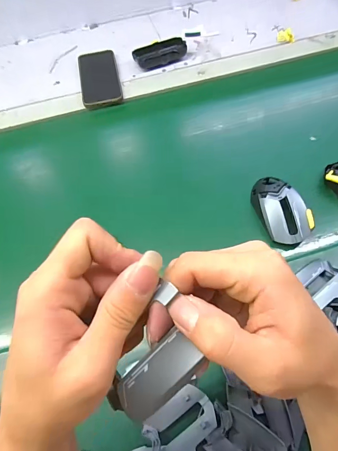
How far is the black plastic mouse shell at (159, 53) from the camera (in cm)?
67.3
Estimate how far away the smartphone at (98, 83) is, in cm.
65.2
